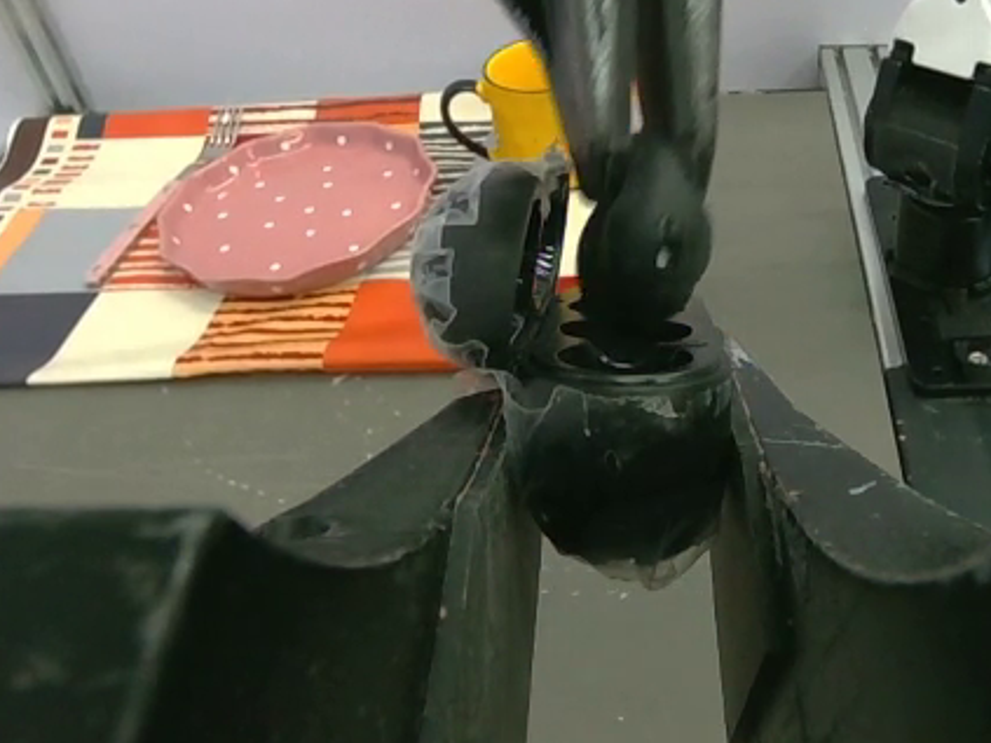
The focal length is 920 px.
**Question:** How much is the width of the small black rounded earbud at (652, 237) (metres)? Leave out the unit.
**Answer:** 0.014

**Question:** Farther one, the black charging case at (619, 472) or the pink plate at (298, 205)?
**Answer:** pink plate

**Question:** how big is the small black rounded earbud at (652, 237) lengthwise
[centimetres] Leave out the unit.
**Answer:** 2.1

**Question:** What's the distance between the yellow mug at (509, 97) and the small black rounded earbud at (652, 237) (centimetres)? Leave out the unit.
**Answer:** 53.6

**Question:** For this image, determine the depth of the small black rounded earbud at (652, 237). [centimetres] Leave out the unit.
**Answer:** 10.4

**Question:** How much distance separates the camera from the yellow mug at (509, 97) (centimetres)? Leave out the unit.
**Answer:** 62.6

